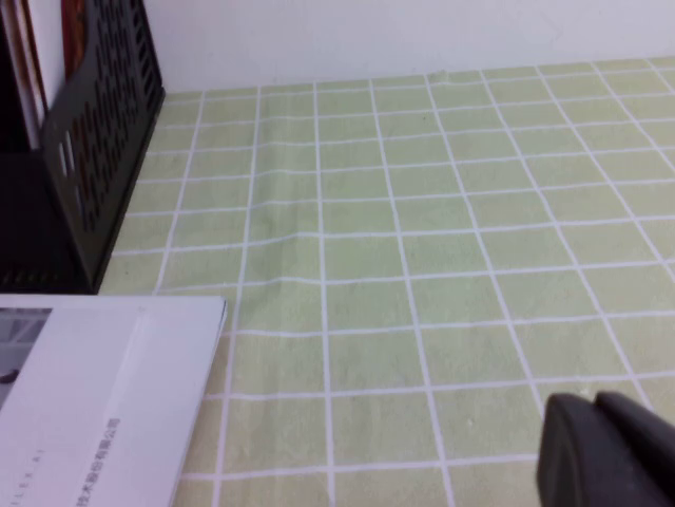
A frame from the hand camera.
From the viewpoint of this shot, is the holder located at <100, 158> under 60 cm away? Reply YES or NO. YES
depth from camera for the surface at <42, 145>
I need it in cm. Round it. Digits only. 30
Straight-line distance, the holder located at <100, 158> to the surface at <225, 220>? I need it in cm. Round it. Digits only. 8
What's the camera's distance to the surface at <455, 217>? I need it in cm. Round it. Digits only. 39
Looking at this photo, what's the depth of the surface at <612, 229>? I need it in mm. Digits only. 381
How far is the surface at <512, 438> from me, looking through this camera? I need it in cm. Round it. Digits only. 28
